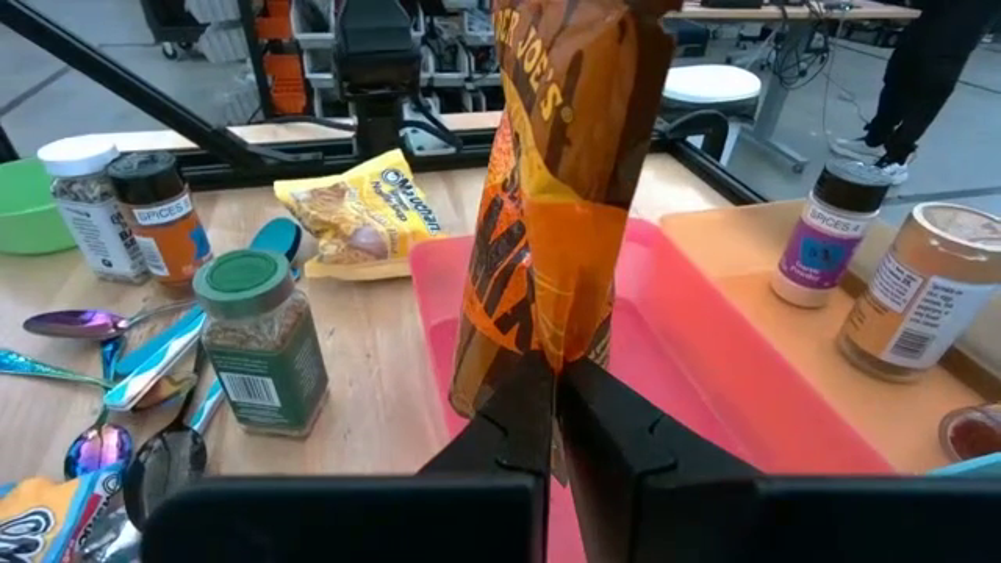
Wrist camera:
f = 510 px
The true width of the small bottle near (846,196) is 4.4cm.
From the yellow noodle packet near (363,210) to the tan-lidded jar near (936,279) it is 39.3cm.
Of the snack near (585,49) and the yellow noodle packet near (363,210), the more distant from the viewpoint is the yellow noodle packet.
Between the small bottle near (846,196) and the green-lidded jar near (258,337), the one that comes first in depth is the green-lidded jar.
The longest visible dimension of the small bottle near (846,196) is 11.4cm.
